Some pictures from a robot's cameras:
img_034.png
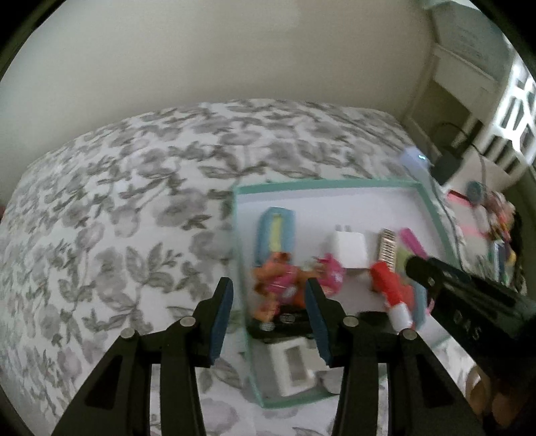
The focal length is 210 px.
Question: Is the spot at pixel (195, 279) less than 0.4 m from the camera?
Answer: yes

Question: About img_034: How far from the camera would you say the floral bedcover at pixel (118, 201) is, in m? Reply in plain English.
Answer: It's 0.250 m away.

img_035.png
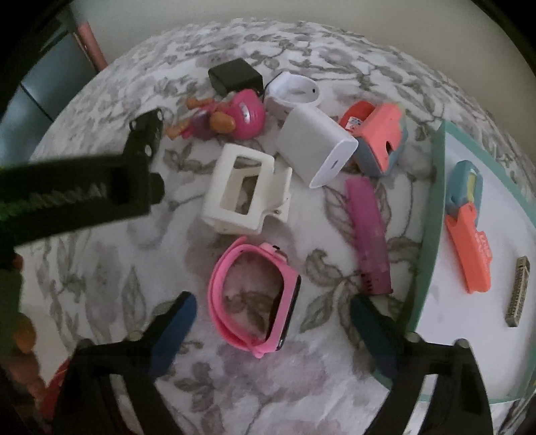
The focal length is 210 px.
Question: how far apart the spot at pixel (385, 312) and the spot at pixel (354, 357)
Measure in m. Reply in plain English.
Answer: Just about 0.034 m.

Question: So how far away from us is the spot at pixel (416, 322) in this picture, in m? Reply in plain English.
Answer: 0.080 m or so.

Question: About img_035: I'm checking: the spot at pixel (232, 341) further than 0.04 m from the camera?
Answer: yes

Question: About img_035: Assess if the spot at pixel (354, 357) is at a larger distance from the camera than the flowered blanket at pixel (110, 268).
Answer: no

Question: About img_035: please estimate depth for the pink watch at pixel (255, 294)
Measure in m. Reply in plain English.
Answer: Approximately 0.120 m.

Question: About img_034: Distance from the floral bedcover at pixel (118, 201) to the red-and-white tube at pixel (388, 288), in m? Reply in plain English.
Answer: Best guess: 0.364 m.

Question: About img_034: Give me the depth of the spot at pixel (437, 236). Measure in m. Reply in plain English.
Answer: Roughly 0.232 m from the viewpoint.

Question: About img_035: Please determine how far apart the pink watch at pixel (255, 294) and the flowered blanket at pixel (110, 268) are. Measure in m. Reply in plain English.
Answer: Close to 0.121 m.

